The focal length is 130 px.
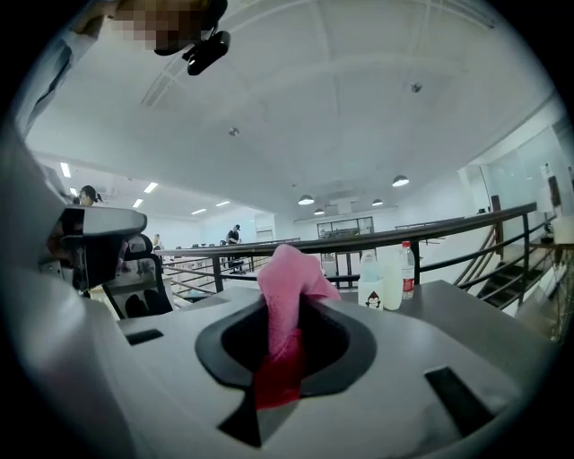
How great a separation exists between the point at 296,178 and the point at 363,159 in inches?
96.19

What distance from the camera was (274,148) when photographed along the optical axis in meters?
3.318

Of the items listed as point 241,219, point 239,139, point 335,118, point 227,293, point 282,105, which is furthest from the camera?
point 241,219

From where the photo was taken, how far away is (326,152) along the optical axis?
359.1 cm

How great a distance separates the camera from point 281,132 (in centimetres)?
280.5

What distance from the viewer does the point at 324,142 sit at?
126.86 inches

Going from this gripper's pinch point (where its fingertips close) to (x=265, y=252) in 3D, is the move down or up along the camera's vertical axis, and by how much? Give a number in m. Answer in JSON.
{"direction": "down", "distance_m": 0.112}

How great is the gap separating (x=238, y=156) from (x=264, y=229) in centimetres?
350.5

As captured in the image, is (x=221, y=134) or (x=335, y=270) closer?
(x=221, y=134)

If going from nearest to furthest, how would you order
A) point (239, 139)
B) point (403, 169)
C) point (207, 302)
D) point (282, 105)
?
point (207, 302) < point (282, 105) < point (239, 139) < point (403, 169)

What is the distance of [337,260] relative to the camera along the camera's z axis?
8.178 metres

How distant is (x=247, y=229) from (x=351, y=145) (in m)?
5.274

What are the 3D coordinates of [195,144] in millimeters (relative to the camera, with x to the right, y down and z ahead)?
(-1860, -1650, 2141)

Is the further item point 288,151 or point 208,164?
point 288,151

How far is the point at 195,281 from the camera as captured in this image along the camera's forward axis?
2.228 metres

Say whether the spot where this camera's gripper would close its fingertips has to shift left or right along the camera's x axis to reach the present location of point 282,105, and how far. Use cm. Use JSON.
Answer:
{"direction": "left", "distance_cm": 10.8}

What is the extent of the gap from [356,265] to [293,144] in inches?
299.25

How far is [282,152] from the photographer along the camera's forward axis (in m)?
3.524

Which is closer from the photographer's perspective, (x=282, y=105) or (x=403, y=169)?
(x=282, y=105)

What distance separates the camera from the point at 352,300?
1.644ft

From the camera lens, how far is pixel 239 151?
10.128ft

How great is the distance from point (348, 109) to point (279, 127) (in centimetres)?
156.2

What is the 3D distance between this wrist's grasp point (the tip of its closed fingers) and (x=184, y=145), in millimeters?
3152

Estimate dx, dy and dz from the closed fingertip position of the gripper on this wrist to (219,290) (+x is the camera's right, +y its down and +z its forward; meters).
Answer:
(-0.600, 0.497, 0.934)

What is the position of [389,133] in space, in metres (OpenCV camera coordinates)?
(2.637, -2.463, 2.614)

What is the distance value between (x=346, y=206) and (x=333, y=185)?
139.1 centimetres

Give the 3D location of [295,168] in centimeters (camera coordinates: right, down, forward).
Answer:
(21.9, -195.3, 424.8)
